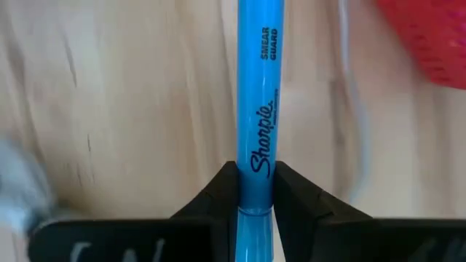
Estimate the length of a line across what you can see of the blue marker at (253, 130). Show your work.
Physical span ≈ 1.5 cm
Edges: (238, 130), (277, 131)
Span in the image = √((277 − 238)² + (131 − 130)²) = 39 px
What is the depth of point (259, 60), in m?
0.085
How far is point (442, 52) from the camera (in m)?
0.117
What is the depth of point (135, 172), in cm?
13.5
